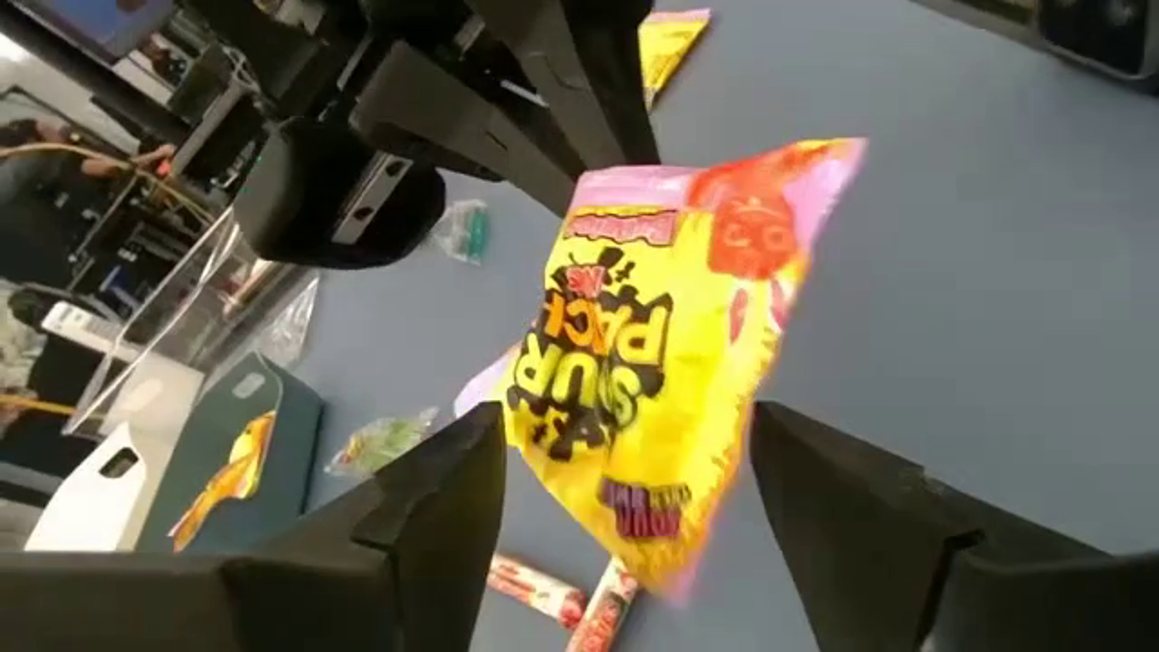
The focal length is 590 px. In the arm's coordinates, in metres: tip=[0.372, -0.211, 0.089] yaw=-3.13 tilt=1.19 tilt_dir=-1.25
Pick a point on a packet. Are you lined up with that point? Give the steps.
Packet: at (670, 363)
Going straight down, the gripper lands at: (638, 434)
Gap right in the image ≈ 0.015 m
Gap up in the image ≈ 0.001 m
Image right, in the arm's axes = (cos(yaw), sin(yaw)) = (cos(-3.13), sin(-3.13)) = (-1.000, -0.012)
Image up, in the arm's axes = (-sin(yaw), cos(yaw)) = (0.012, -1.000)
Move = gap right * image right + gap up * image up = 0.015 * (-1.000, -0.012) + 0.001 * (0.012, -1.000) = (-0.015, -0.001) m
Goal = tip + move = (0.372, -0.211) + (-0.015, -0.001) = (0.357, -0.212) m
Distance to move = sqrt((-0.015)^2 + (-0.001)^2) = 0.015 m
Lined up (within 0.02 m)? 0.015 < 0.02, so yes
